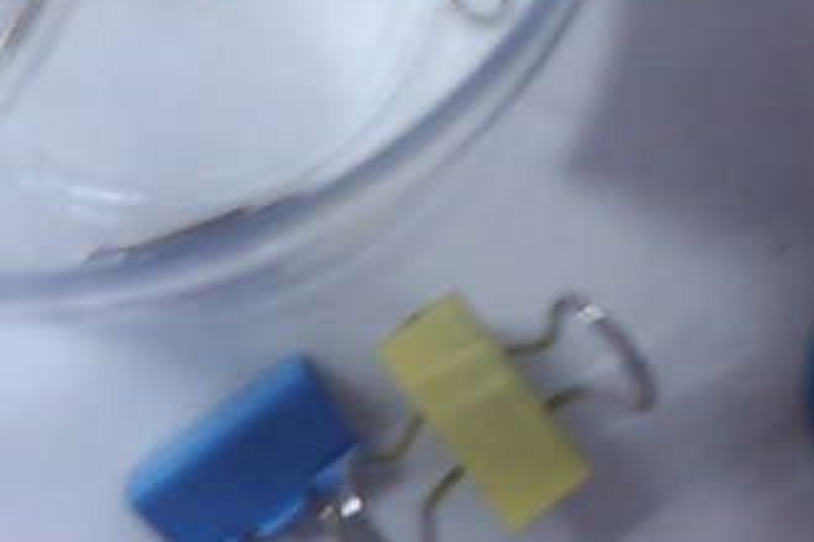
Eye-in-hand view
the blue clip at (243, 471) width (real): 16mm
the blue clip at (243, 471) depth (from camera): 131mm
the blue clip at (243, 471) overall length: 25mm
